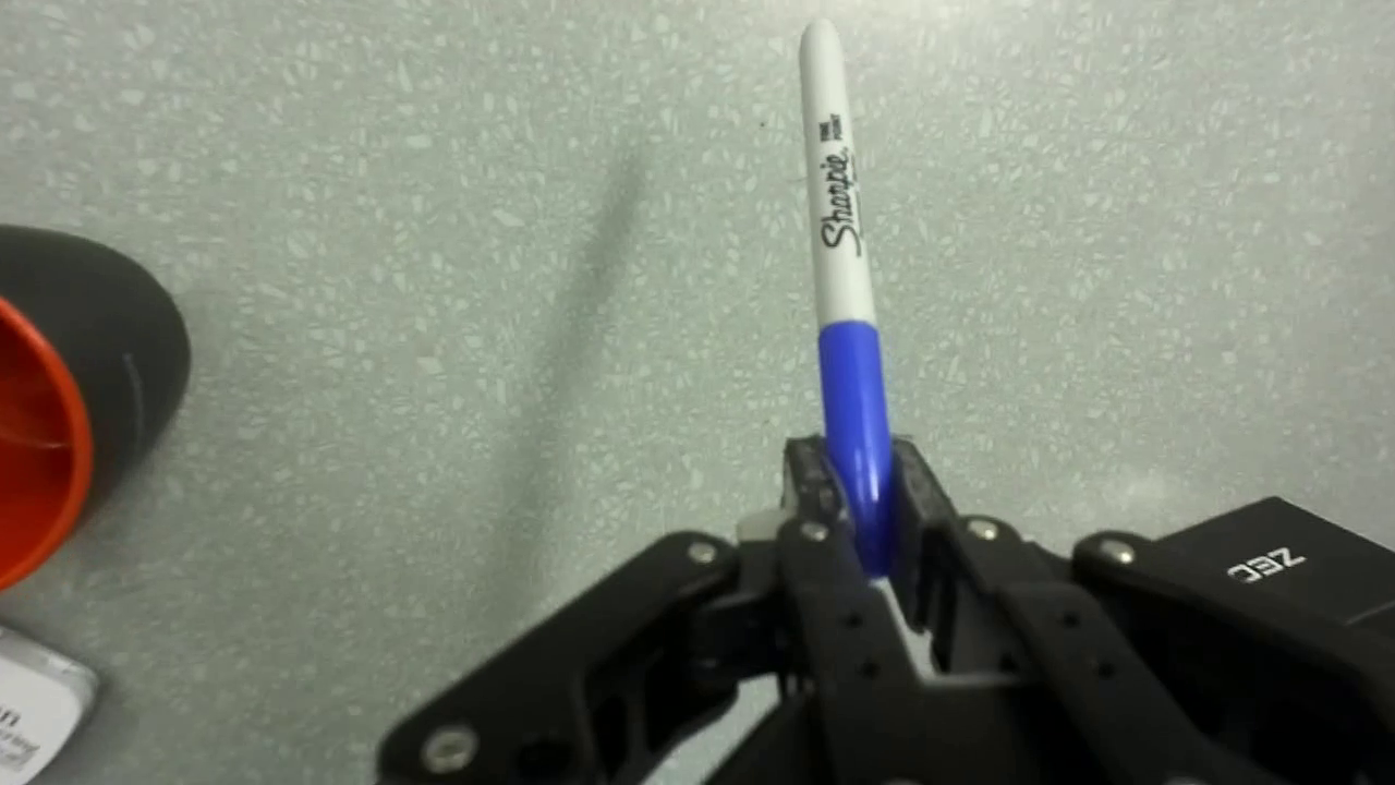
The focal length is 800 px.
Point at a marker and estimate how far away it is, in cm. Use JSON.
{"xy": [850, 345], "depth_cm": 17.2}
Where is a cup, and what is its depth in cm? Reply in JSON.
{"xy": [94, 339], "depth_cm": 18.8}
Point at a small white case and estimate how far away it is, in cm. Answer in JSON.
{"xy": [46, 683], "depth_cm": 26.6}
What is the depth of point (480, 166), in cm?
26.1
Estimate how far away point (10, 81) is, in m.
0.231
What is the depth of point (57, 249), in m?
0.215
